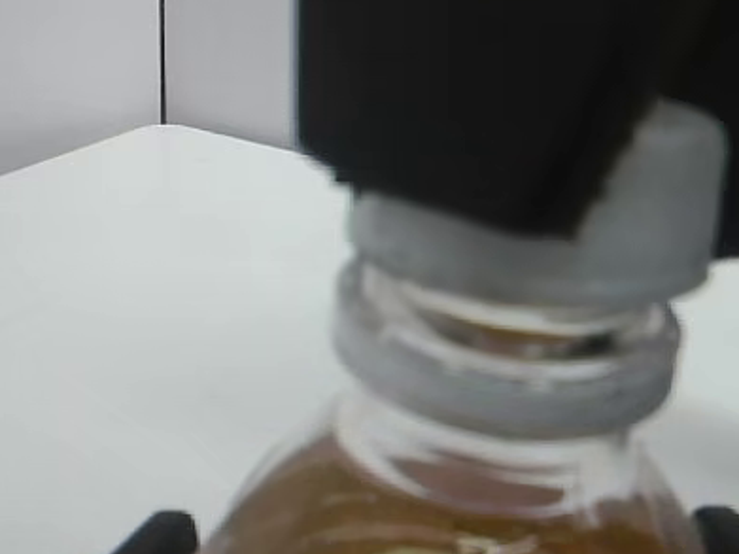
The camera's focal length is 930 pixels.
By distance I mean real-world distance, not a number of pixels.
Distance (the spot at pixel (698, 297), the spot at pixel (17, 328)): 37.1 cm
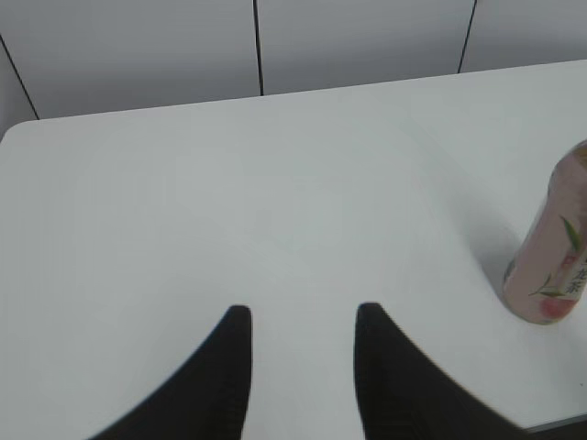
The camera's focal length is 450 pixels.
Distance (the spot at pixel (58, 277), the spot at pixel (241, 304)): 19.6 cm
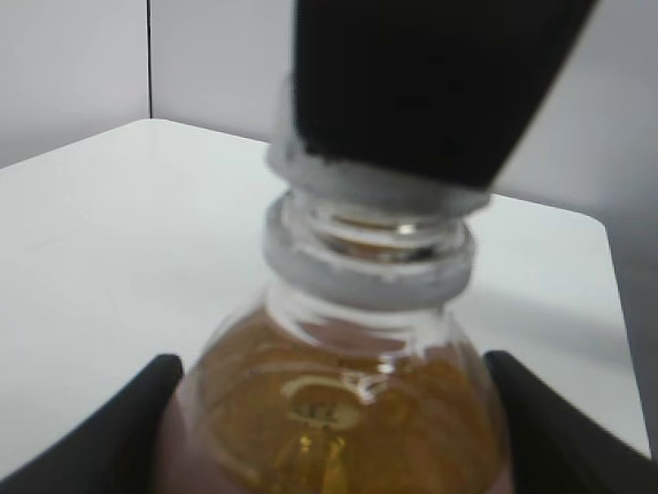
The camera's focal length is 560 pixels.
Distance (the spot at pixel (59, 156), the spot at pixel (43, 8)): 15.9 cm
